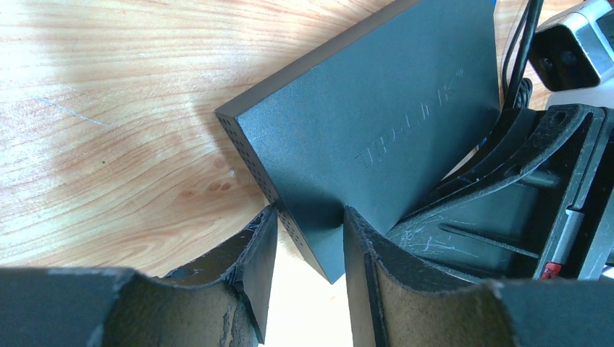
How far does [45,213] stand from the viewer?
0.106 metres

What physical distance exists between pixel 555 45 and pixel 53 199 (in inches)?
10.00

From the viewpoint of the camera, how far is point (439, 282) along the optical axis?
0.067m

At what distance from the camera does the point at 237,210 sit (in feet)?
0.479

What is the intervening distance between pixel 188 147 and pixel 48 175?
0.046 metres

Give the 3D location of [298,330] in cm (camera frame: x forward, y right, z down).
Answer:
(19.0, -0.9, 9.4)

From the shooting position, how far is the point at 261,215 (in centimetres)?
12.7

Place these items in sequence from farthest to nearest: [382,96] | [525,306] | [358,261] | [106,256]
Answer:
[382,96]
[106,256]
[358,261]
[525,306]

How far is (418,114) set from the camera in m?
0.159

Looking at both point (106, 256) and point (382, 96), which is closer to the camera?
point (106, 256)

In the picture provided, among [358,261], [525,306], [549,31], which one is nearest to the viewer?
[525,306]

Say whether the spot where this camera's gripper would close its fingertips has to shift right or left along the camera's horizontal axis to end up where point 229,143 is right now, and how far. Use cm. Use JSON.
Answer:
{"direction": "left", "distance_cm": 3.5}

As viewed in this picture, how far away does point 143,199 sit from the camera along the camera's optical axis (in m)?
0.122

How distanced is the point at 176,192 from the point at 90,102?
44 millimetres

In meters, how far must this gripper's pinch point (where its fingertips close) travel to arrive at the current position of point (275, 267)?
0.041

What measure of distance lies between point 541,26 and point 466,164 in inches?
3.65

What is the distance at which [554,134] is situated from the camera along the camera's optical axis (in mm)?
150

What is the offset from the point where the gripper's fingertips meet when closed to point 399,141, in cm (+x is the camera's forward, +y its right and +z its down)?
(0.6, 4.5, -3.5)

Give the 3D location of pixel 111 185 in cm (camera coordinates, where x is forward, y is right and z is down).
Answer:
(11.4, -7.4, 0.3)

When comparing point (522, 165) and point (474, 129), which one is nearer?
point (522, 165)

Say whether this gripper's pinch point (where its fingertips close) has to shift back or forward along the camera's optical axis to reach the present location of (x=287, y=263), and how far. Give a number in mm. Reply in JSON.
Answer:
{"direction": "forward", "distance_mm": 22}

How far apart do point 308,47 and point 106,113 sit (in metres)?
0.087

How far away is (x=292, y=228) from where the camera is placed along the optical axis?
5.75 inches

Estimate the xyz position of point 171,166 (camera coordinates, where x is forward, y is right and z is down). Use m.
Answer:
(0.125, -0.056, -0.004)

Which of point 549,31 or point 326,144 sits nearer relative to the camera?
point 326,144

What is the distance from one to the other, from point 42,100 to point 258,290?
9.0 cm

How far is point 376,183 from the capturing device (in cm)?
15.5
